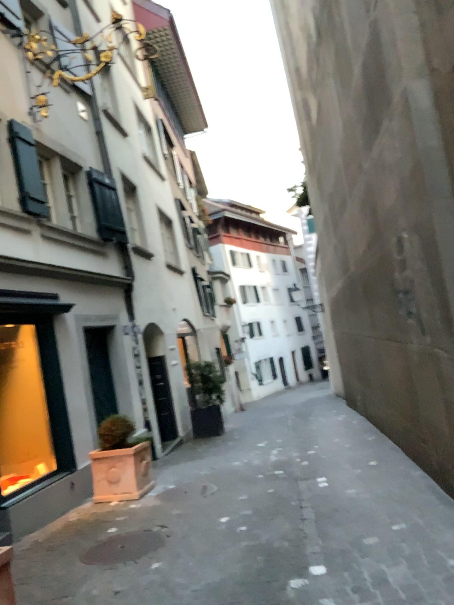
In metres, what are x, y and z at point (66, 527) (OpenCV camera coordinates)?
(-1.54, 2.22, 4.88)

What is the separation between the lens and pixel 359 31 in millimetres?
4242

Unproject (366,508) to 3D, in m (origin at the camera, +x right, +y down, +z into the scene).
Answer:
(1.11, 1.67, 3.99)

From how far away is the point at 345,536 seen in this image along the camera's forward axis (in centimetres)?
350

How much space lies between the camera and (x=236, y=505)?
464 cm

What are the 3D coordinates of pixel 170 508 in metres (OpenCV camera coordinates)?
(-0.54, 2.07, 4.95)

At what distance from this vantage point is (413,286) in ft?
12.4

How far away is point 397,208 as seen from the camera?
3807 mm

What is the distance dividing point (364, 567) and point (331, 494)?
1.56 m

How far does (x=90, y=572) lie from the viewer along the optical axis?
3607 millimetres

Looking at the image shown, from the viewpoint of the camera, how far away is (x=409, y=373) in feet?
14.9

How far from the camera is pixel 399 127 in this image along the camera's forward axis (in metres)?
3.37

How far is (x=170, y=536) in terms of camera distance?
411 centimetres

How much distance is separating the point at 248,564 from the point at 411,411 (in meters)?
2.12

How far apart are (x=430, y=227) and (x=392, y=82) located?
1.05 meters
